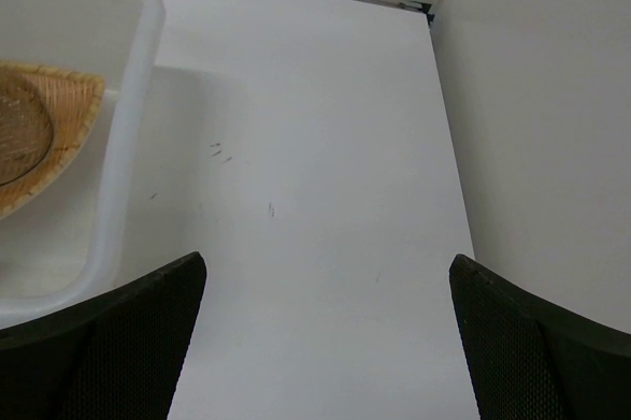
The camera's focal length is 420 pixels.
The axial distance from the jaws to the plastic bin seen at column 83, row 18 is 31 centimetres.
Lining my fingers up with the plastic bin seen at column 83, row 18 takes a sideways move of 25 centimetres left.
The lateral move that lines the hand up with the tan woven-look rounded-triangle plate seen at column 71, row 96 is 26 centimetres left.
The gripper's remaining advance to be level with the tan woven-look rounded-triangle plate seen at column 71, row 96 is 26 centimetres.
